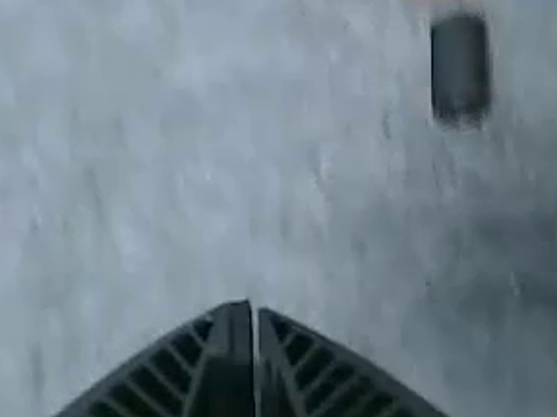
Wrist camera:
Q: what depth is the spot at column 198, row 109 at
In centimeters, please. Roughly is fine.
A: around 30 cm
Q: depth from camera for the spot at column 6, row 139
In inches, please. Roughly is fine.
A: around 12 in
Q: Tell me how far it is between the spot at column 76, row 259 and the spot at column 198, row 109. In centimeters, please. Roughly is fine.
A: around 7 cm
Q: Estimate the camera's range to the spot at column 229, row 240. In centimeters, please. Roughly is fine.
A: around 28 cm
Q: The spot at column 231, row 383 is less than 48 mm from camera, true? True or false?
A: false
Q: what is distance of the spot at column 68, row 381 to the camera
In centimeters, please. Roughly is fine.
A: around 27 cm
